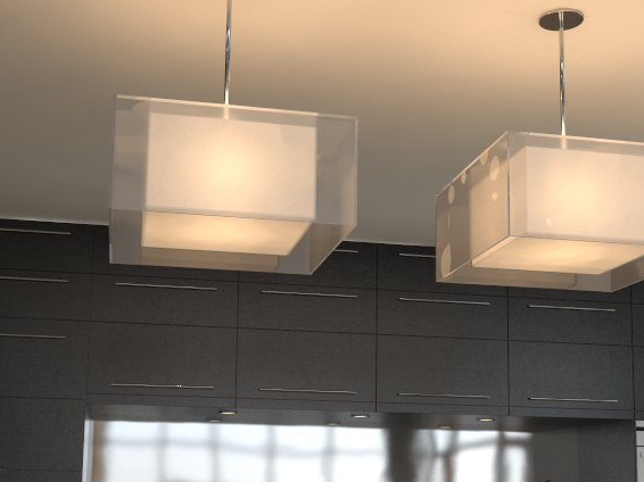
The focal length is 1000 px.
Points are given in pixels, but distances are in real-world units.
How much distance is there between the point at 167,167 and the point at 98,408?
3146mm

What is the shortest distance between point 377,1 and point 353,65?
16.1 inches

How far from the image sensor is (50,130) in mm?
3723

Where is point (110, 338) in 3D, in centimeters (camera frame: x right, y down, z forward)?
(-102, 47, 486)

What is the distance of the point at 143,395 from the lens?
190 inches

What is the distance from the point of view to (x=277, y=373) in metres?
4.97

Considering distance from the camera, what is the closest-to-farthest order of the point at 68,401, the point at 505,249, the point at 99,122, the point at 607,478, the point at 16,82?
1. the point at 505,249
2. the point at 16,82
3. the point at 99,122
4. the point at 68,401
5. the point at 607,478

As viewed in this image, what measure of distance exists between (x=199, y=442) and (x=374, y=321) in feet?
4.05

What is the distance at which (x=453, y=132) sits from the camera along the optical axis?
3.68m

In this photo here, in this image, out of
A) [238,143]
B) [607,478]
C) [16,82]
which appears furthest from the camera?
[607,478]

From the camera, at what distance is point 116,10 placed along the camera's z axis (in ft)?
9.24

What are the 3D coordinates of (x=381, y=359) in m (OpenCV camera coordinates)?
(0.31, 0.61, 5.10)

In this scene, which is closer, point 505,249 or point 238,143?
point 238,143

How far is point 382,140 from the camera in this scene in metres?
3.77

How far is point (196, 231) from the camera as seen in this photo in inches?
96.6

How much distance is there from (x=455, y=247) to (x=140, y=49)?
1.12 meters

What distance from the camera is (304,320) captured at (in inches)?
200

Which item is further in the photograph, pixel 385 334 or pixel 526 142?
pixel 385 334

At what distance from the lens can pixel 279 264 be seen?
9.06 feet

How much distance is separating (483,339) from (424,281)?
0.43m

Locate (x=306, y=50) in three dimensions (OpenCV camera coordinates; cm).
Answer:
(-4, -56, 304)

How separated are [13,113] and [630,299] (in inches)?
135

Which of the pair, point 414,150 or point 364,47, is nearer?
point 364,47
